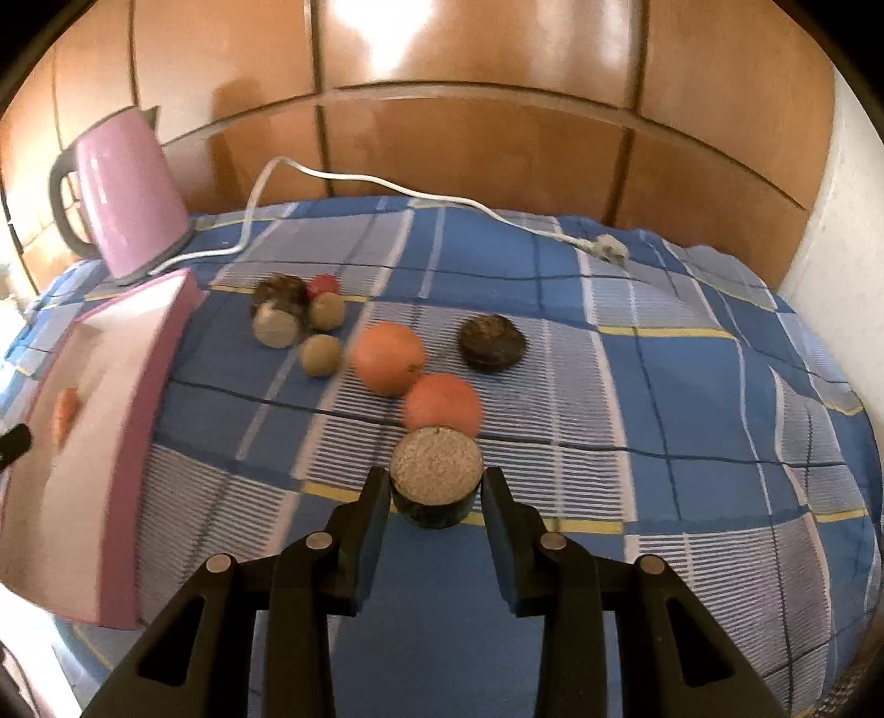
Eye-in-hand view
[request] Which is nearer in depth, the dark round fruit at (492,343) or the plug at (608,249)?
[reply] The dark round fruit is in front.
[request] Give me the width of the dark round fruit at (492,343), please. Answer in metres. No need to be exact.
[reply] Maybe 0.04 m.
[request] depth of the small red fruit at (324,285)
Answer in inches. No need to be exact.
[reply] 9 in or so.
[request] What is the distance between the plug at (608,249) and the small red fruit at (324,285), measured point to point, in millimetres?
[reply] About 266 mm.
